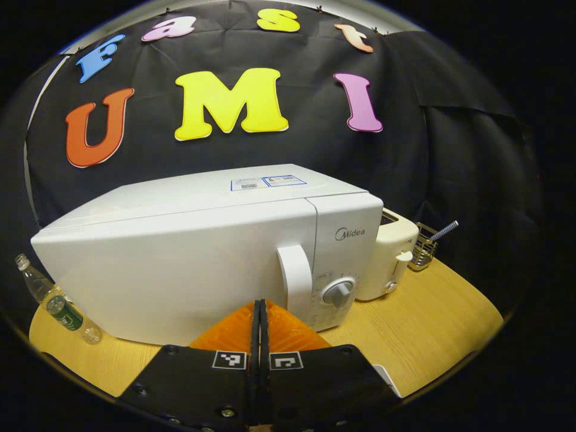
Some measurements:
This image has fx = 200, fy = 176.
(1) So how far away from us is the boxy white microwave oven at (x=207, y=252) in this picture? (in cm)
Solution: 12.7 cm
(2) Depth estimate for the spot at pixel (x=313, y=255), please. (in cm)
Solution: 16.0 cm
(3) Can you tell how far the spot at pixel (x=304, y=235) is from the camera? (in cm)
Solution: 14.8 cm
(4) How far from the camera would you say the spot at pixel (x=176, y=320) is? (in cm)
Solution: 14.8 cm
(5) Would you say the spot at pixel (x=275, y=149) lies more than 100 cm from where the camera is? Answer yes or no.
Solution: No
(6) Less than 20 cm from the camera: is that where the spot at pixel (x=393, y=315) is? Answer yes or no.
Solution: No
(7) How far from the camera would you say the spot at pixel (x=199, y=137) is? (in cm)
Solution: 48.1 cm
